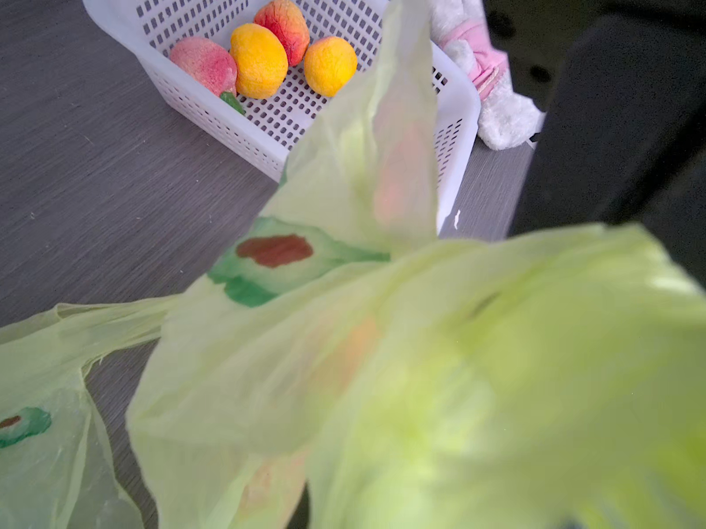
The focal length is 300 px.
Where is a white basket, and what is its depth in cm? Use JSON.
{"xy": [146, 24], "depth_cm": 27.2}
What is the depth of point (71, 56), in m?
0.299
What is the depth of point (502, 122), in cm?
46.6
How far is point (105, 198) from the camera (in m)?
0.276
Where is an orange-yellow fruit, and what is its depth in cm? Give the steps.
Pixel: (331, 57)
Opposite edges: (309, 84), (348, 43)
Span in pixels = sqrt((348 - 309)**2 + (84 - 43)**2) = 57 px
True span ~ 6.6 cm
Depth = focal length * true span / span in pixels = 300 * 6.6 / 57 = 34.7 cm
